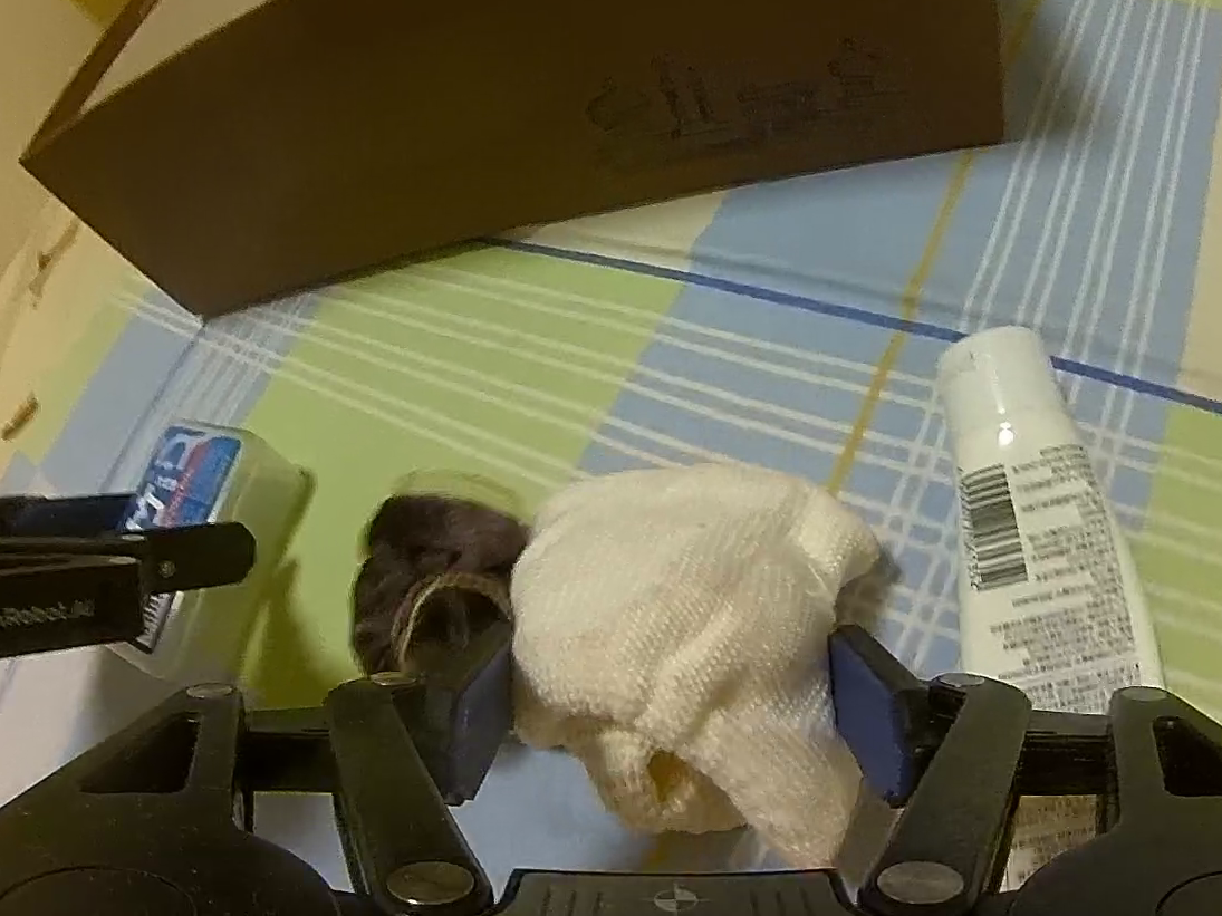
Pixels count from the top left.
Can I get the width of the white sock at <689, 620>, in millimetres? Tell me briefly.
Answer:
It measures about 52 millimeters.
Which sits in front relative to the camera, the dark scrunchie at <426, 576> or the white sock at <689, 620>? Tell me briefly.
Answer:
The white sock is closer to the camera.
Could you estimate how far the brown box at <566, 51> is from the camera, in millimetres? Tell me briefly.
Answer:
Close to 213 millimeters.
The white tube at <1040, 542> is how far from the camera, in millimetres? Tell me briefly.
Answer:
162 millimeters from the camera.
